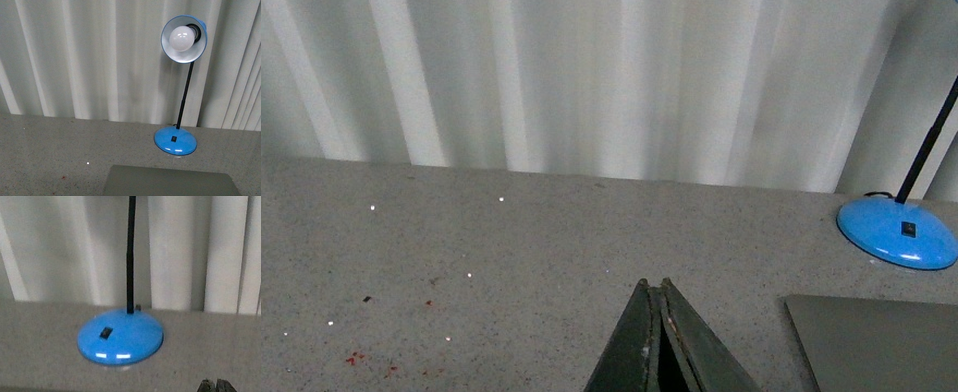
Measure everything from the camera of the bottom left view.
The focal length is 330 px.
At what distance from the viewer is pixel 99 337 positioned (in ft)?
1.717

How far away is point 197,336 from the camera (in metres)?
0.548

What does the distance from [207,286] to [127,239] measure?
0.627ft

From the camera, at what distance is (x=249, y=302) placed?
58.6cm

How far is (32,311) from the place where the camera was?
0.658 metres

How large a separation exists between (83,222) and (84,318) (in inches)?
6.80

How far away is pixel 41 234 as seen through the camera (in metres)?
0.650

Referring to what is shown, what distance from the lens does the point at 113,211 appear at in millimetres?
579

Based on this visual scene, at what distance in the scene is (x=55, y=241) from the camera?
67.1cm

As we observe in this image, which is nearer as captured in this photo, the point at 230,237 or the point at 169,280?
the point at 230,237

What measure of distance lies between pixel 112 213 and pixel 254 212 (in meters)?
0.237

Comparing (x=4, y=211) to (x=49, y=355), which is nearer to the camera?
(x=49, y=355)

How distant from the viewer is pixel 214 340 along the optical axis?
535mm

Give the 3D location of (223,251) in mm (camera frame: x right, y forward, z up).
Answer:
(157, 544, 72)

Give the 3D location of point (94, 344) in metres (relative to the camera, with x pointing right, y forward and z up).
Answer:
(-0.055, 0.518, -0.079)

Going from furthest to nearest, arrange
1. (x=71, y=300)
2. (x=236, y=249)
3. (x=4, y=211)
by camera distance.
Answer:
1. (x=71, y=300)
2. (x=4, y=211)
3. (x=236, y=249)

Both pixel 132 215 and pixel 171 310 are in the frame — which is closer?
pixel 132 215

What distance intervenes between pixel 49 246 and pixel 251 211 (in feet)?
1.261

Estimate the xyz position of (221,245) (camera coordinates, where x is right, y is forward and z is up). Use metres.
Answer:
(0.153, 0.540, 0.082)

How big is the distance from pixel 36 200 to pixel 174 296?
0.299 m

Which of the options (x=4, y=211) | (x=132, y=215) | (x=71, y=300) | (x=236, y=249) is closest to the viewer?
(x=132, y=215)

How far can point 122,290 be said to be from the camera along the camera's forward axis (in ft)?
2.167

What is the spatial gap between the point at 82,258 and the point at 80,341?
0.175 meters
